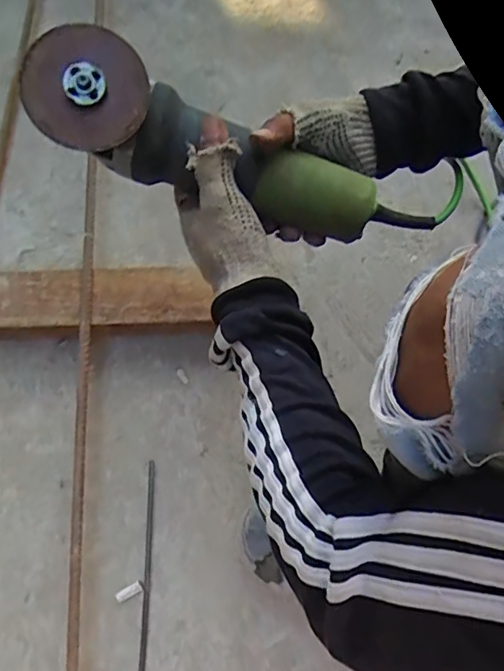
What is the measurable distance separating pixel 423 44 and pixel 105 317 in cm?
64.6

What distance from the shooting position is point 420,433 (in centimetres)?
22.5

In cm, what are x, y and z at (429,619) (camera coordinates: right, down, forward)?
(7.0, 11.1, 21.0)

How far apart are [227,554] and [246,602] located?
2.15 inches

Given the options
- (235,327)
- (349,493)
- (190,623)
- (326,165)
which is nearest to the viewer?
(349,493)

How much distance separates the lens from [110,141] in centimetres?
39.4

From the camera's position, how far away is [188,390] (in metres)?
0.672

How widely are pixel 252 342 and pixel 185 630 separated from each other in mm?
393

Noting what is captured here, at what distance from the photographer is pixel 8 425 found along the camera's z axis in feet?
2.172

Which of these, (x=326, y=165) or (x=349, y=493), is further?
(x=326, y=165)

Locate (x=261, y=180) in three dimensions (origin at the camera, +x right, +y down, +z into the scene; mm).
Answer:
(7, -125, 433)

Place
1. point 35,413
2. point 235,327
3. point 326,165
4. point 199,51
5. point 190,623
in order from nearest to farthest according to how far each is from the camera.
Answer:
point 235,327 → point 326,165 → point 190,623 → point 35,413 → point 199,51

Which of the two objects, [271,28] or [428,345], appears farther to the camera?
[271,28]

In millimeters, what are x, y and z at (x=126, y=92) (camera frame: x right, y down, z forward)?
(-90, -175, 389)

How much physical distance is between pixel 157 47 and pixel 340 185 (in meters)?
0.514

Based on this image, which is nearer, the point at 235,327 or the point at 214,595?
the point at 235,327

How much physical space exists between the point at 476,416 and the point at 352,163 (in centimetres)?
32.1

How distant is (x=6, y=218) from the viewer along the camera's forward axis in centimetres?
73.7

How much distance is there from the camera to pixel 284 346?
382mm

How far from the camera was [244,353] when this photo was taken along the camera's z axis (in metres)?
0.380

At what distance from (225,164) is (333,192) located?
0.097 metres

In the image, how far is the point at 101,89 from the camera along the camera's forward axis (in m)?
0.389

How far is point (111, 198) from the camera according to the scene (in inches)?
28.64
